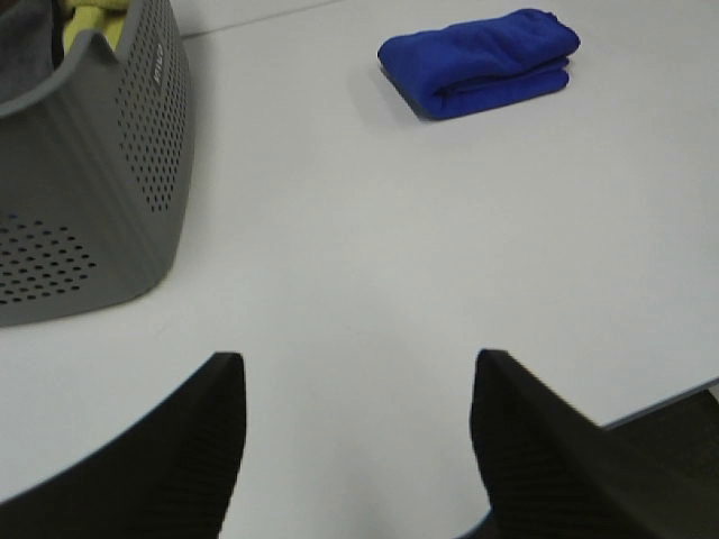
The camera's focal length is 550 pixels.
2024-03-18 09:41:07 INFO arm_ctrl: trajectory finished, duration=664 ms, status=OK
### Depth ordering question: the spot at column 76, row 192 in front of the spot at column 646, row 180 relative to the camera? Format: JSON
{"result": true}

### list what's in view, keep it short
white table, grey basket with fabric in it, folded blue cloth, two black gripper fingers

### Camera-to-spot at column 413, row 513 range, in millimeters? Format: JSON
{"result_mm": 333}

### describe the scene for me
A white tabletop with a neatly folded blue cloth near the far edge and a grey perforated basket holding dark and yellow fabric on the left. Two black gripper fingers reach in from the bottom, with nothing between them. It looks like a laundry folding or sorting setup.

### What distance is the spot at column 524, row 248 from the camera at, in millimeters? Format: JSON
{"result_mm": 447}

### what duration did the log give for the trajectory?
The trajectory duration was 664 ms.

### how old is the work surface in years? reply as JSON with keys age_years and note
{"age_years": null, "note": "can't tell the age from a photo"}

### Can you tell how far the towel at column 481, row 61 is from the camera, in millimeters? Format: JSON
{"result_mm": 525}

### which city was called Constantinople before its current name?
Istanbul was formerly called Constantinople.

